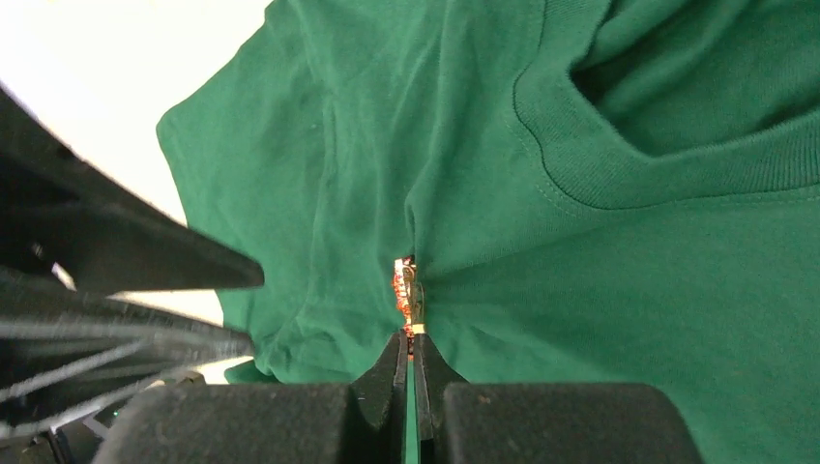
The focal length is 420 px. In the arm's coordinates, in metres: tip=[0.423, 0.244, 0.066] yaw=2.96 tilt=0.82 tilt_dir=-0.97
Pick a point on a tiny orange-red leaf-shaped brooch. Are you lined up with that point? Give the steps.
Tiny orange-red leaf-shaped brooch: pixel (408, 289)
Spot straight below the gripper: (472, 305)
Offset right in the image ~ -0.011 m
Offset up in the image ~ 0.012 m
Image right, in the arm's axes = (cos(yaw), sin(yaw)) = (cos(2.96), sin(2.96)) = (-0.984, 0.181)
Image up, in the arm's axes = (-sin(yaw), cos(yaw)) = (-0.181, -0.984)
Move = offset right * image right + offset up * image up = -0.011 * (-0.984, 0.181) + 0.012 * (-0.181, -0.984) = (0.009, -0.014) m
Target = tip + move = (0.423, 0.244) + (0.009, -0.014) = (0.432, 0.230) m
Length of the move = sqrt(0.009**2 + (-0.014)**2) = 0.017 m
Lined up (within 0.02 m)? 0.017 < 0.02, so yes
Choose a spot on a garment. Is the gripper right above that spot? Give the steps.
Garment: pixel (556, 144)
Spot straight below the gripper: (472, 305)
Offset right in the image ~ 0.037 m
Offset up in the image ~ 0.067 m
Image right, in the arm's axes = (cos(yaw), sin(yaw)) = (cos(2.96), sin(2.96)) = (-0.984, 0.181)
Image up, in the arm's axes = (-sin(yaw), cos(yaw)) = (-0.181, -0.984)
Move = offset right * image right + offset up * image up = 0.037 * (-0.984, 0.181) + 0.067 * (-0.181, -0.984) = (-0.049, -0.059) m
Target = tip + move = (0.423, 0.244) + (-0.049, -0.059) = (0.374, 0.185) m
Length of the move = sqrt((-0.049)**2 + (-0.059)**2) = 0.077 m
Lined up (within 0.02 m)? 0.077 >= 0.02, so no
